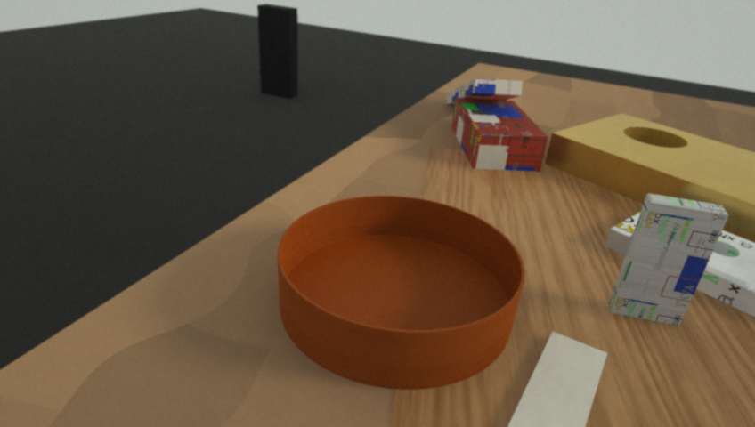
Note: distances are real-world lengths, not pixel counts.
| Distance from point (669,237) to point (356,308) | 15.7 cm |
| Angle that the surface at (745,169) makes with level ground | 0 degrees |
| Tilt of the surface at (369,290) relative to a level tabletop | 0 degrees |
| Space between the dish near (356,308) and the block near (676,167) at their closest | 18.0 cm |
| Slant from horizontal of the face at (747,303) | 90 degrees |
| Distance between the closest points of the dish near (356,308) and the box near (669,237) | 5.5 cm |
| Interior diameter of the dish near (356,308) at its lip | 12.0 cm |
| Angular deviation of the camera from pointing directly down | 62 degrees |
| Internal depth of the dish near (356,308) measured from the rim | 2.7 cm |
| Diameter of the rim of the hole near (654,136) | 5.3 cm |
